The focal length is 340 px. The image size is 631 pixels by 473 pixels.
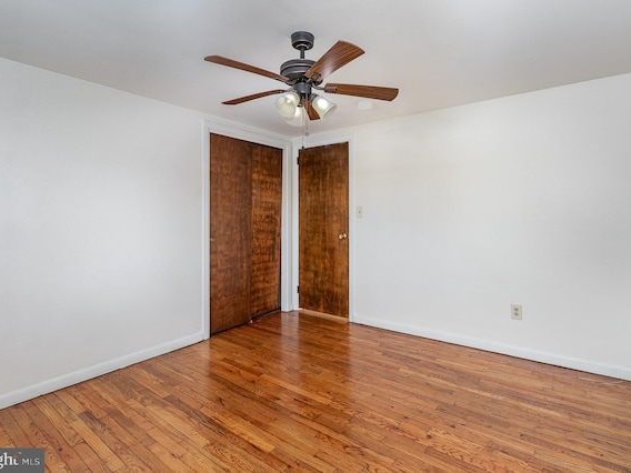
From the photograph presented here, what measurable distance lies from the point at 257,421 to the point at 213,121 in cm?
271

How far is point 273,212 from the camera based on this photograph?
13.8 feet

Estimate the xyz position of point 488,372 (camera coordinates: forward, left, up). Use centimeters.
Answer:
(259, -134, -105)

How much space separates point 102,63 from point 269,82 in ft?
3.54

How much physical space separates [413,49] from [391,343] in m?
2.46

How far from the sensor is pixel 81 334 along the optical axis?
8.39ft

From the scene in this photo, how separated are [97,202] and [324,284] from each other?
247 cm

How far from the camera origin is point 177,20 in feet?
5.74

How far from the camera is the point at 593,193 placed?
2496 mm

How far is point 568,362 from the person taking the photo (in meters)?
2.63

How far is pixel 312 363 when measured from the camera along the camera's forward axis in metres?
2.80

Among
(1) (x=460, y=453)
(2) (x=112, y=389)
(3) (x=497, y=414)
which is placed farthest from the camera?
(2) (x=112, y=389)

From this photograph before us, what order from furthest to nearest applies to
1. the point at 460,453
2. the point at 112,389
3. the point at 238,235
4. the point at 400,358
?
the point at 238,235 > the point at 400,358 > the point at 112,389 > the point at 460,453

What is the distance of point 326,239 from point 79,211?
2.43 metres

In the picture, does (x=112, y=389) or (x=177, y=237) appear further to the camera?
(x=177, y=237)

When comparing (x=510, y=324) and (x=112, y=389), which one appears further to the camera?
(x=510, y=324)

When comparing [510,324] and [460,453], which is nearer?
[460,453]

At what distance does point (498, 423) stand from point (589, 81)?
8.20 feet

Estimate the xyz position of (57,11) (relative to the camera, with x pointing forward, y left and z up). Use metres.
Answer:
(1.69, 1.26, 1.10)

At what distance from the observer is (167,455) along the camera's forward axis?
175 centimetres

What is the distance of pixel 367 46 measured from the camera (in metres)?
1.98

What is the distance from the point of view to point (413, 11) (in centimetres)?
165

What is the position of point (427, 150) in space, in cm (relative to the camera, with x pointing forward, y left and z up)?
(328, -109, 84)
